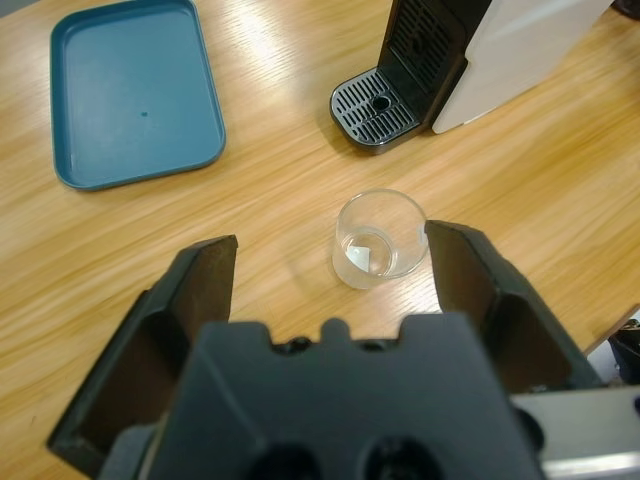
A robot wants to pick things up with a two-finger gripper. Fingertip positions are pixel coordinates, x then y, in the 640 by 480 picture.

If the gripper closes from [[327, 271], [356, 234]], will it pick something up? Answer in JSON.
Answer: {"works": true}

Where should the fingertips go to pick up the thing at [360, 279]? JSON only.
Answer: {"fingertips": [[344, 287], [362, 261]]}

